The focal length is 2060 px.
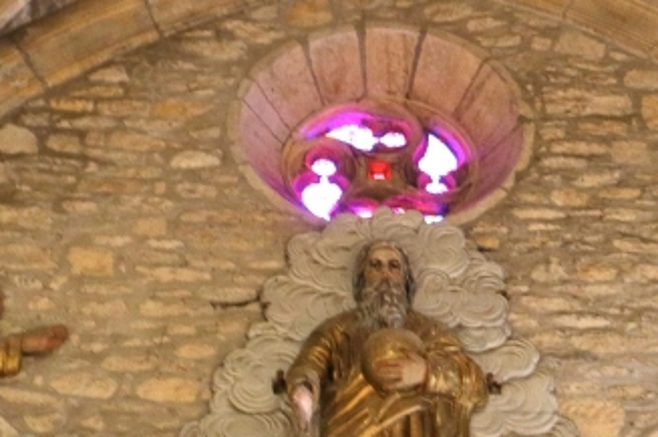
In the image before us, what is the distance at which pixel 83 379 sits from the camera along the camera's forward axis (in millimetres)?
8297

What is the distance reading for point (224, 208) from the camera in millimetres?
8892

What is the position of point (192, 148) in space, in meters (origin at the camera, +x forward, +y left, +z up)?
(9.14, 0.60, 0.31)

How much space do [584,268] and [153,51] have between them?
231 cm

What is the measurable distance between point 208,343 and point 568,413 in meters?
1.49

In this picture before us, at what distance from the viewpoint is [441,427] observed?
8046 mm

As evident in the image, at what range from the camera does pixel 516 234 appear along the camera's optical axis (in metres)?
8.77

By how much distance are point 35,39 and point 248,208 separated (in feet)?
4.40

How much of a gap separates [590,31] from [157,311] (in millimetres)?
2537

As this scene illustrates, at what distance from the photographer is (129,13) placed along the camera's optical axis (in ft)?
31.4

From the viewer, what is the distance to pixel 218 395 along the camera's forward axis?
822 cm

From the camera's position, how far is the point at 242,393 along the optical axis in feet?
27.0

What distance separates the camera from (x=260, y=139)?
31.0 feet

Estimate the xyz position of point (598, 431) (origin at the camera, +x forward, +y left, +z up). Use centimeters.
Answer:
(810, -106, -84)

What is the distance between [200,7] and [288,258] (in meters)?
1.57

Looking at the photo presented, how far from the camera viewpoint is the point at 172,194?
894 cm

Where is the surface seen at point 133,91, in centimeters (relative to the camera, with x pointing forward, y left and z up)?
(937, 88, 57)

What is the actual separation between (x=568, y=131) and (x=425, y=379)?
1.61 meters
